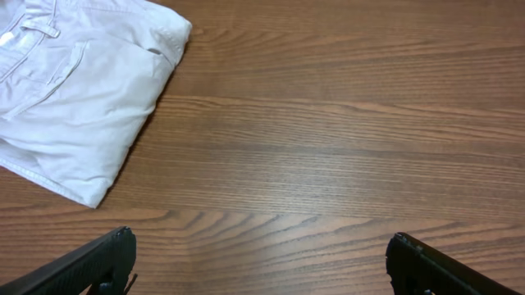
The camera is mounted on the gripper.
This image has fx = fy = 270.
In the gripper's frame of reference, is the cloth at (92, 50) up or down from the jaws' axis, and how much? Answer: 3.5 centimeters up
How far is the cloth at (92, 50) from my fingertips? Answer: 37.1 centimeters
